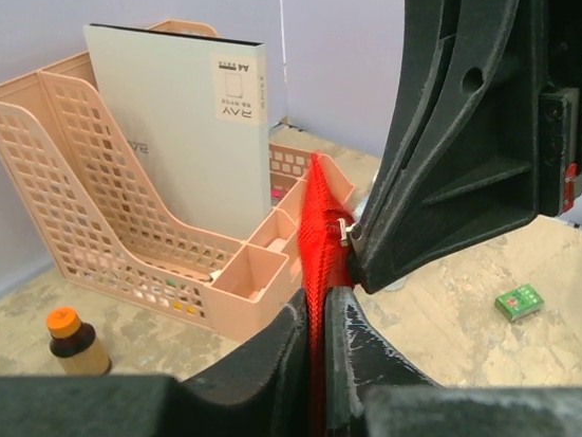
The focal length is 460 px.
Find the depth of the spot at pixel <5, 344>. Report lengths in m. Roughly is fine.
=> 0.60
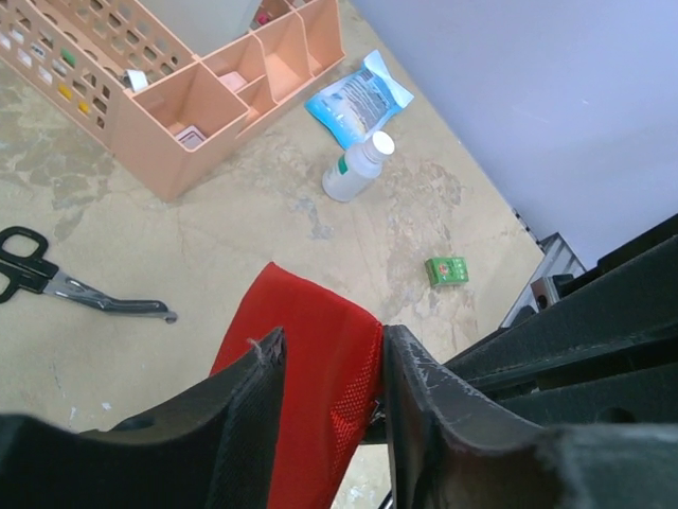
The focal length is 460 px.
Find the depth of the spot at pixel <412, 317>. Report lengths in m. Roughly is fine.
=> 0.54
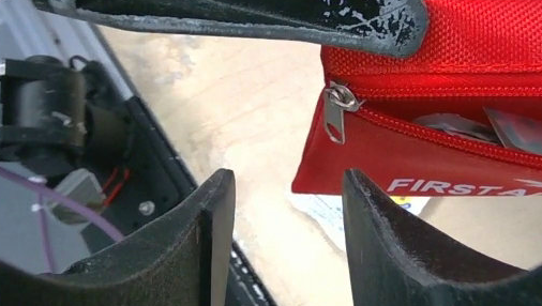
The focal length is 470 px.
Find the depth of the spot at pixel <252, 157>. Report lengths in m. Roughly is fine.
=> 0.44
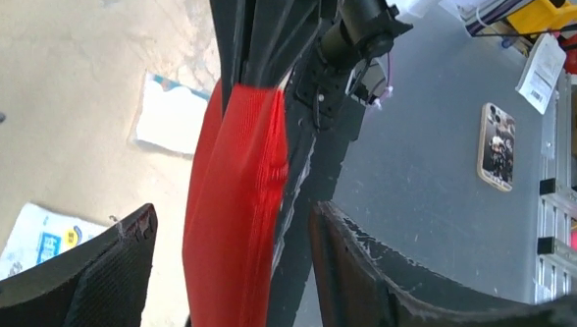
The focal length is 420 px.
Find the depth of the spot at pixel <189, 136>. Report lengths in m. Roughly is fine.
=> 0.48
